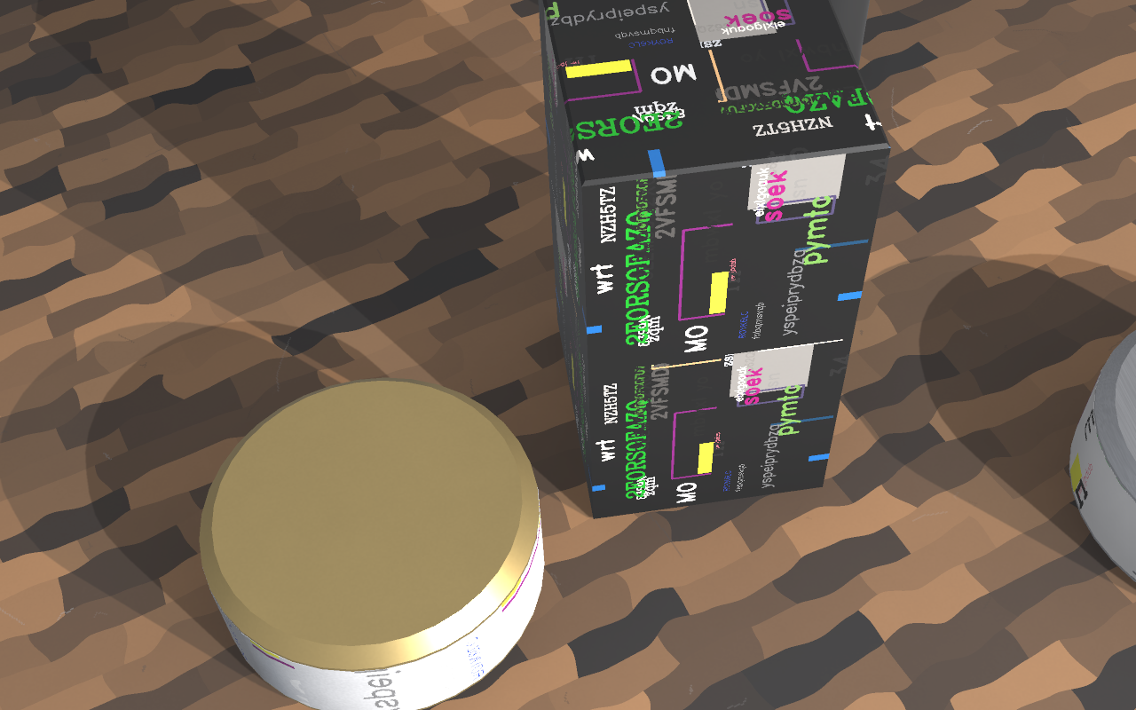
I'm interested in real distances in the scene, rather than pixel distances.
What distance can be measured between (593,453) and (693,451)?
2.7 centimetres

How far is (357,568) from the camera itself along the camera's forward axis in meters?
0.341

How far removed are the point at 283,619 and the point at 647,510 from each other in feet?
0.347

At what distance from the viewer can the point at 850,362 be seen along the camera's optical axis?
0.418m

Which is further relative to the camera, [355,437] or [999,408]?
[999,408]

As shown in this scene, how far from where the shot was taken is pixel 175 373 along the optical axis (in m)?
0.424

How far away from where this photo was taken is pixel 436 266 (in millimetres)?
447

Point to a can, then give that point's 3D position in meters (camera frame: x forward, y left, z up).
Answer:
(374, 545), at (0.344, 0.047, -0.046)

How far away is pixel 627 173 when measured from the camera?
0.287 m

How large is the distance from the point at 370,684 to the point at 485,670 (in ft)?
0.105

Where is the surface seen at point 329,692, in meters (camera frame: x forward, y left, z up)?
(0.340, 0.057, -0.081)

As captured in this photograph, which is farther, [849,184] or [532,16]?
[532,16]

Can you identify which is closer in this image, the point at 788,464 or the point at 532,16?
the point at 788,464

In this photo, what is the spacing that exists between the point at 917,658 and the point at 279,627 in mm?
159

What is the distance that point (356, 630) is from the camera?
0.330 metres

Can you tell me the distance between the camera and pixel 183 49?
0.516m

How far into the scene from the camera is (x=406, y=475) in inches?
14.04

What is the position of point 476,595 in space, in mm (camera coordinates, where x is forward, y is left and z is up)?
(335, 22, -57)
